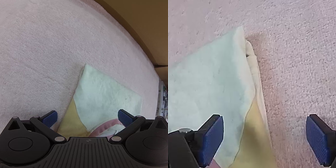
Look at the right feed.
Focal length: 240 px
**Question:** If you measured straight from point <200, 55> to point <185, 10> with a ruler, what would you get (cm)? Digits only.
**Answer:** 10.5

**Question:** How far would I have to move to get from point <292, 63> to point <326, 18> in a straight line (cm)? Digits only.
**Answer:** 4.4

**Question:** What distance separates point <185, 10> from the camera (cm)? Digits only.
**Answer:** 27.6

